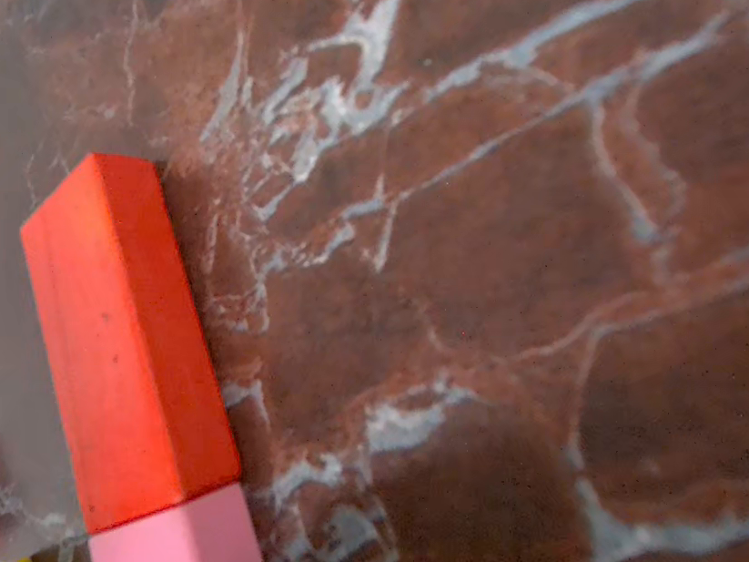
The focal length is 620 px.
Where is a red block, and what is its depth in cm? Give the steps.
Pixel: (133, 372)
Endpoints: (72, 172), (167, 506)
Apparent size = √((167 − 72)² + (506 − 172)²) = 347 px
Actual size ≈ 5.8 cm
Depth = focal length × actual size / apparent size = 620 × 5.8 / 347 = 10.4 cm
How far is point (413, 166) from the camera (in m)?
0.087
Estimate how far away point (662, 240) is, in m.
0.068
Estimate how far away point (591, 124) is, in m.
0.073
